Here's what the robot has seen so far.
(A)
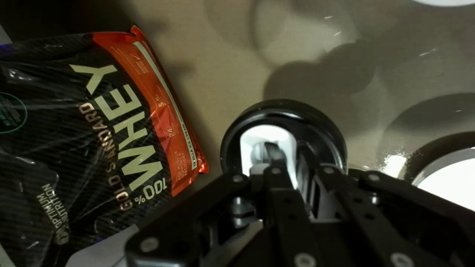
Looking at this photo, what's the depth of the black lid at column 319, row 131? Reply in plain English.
In camera coordinates, the black lid at column 319, row 131 has a depth of 16.8 cm.

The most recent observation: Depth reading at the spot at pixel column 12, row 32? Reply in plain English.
The spot at pixel column 12, row 32 has a depth from the camera of 61.4 cm.

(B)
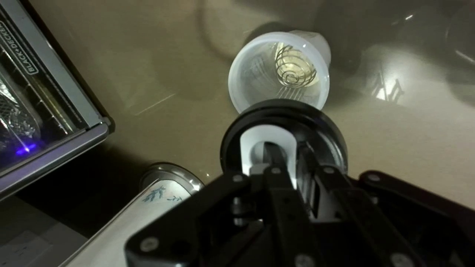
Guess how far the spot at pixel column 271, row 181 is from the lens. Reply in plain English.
The distance from the camera to the spot at pixel column 271, row 181 is 11.9 cm.

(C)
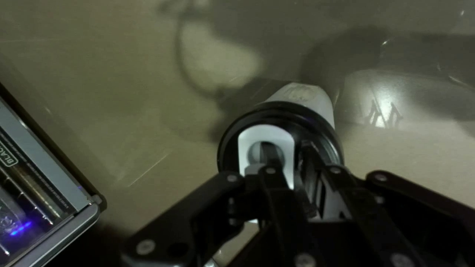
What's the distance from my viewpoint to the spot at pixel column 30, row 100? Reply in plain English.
The distance between the camera and the spot at pixel column 30, row 100 comes out to 47.3 cm.

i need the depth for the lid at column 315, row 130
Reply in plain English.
Looking through the camera, the lid at column 315, row 130 is about 17.8 cm away.

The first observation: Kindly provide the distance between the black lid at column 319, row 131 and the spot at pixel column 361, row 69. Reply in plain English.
The estimated distance from the spot at pixel column 361, row 69 to the black lid at column 319, row 131 is 20.8 cm.

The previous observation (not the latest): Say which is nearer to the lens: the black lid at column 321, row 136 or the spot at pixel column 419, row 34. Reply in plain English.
Of the spot at pixel column 419, row 34 and the black lid at column 321, row 136, the one nearer the lens is the black lid at column 321, row 136.

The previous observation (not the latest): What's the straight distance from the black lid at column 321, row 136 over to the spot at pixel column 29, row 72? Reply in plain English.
Between the black lid at column 321, row 136 and the spot at pixel column 29, row 72, the distance is 49.8 cm.

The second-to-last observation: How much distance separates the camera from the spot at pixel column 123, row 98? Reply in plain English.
From the lens, the spot at pixel column 123, row 98 is about 51.0 cm away.

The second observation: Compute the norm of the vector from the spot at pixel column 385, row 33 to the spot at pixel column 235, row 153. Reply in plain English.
distance from the spot at pixel column 385, row 33 to the spot at pixel column 235, row 153 is roughly 23.5 cm

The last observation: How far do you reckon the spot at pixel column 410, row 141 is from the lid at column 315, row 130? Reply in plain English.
The real-world distance between the spot at pixel column 410, row 141 and the lid at column 315, row 130 is approximately 17.7 cm.

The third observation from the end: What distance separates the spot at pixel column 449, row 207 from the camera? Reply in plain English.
The depth of the spot at pixel column 449, row 207 is 10.0 cm.

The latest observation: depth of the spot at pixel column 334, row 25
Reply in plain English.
By my estimate, the spot at pixel column 334, row 25 is 27.4 cm from the camera.

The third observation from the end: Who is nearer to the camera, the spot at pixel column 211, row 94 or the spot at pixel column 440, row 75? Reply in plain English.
Out of the spot at pixel column 211, row 94 and the spot at pixel column 440, row 75, closest to the camera is the spot at pixel column 440, row 75.

